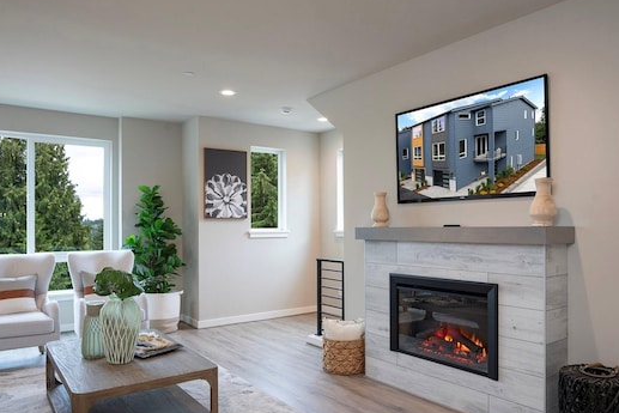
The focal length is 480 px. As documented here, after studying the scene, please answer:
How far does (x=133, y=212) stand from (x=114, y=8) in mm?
3391

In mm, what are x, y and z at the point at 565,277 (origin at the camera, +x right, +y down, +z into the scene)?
(1508, 416, 2759)

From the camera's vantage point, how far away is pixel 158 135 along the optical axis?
243 inches

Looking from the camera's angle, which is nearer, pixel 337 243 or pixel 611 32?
pixel 611 32

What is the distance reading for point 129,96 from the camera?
498cm

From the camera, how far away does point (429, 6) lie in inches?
114

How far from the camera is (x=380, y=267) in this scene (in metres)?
3.71

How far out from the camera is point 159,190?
6.17 m

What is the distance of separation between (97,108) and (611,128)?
5043 mm

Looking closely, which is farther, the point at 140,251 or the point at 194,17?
the point at 140,251

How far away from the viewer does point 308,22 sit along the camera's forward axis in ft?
10.3

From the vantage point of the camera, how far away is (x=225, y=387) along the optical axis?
353 cm

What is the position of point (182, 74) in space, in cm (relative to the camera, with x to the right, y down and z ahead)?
(-110, -114, 425)

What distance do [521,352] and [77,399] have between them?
2.40m

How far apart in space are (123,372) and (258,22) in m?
2.28

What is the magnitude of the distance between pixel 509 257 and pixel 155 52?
292 cm

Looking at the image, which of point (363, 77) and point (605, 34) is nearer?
point (605, 34)

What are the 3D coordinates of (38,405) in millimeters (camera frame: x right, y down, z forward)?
(-1810, 1333, 3234)

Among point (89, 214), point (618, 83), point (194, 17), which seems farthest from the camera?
point (89, 214)

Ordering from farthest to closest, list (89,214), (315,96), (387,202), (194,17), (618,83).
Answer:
(89,214)
(315,96)
(387,202)
(194,17)
(618,83)

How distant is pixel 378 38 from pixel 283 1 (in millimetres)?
844

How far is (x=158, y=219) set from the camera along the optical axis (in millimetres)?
5663

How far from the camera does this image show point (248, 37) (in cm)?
343
